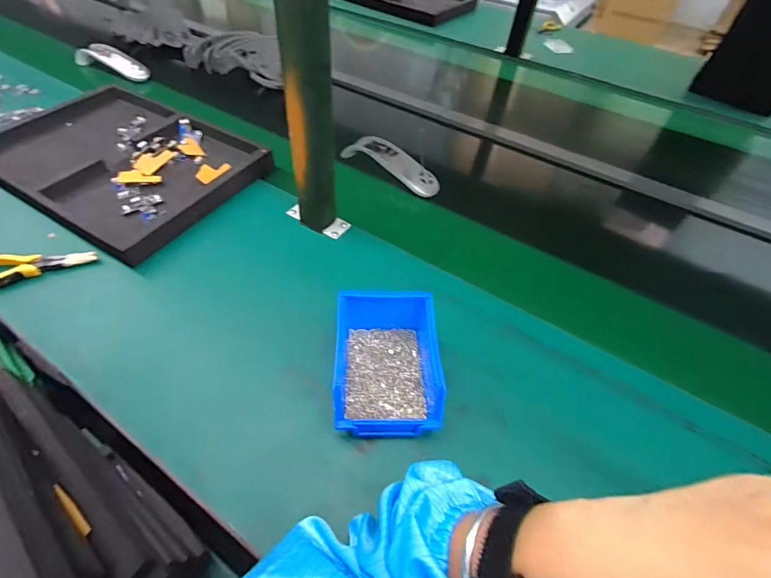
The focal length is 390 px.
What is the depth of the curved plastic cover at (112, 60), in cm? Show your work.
Opposite edges: (75, 51), (150, 74)
Actual size: about 18.4 cm
Apparent size = sqrt((150 - 75)^2 + (74 - 51)^2) = 78 px
Distance = focal length * actual size / apparent size = 390 * 18.4 / 78 = 92.0 cm
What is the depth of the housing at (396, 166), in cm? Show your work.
Opposite edges: (349, 144), (439, 190)
Actual size: about 18.3 cm
Apparent size = sqrt((439 - 349)^2 + (190 - 144)^2) = 101 px
Distance = focal length * actual size / apparent size = 390 * 18.3 / 101 = 70.7 cm
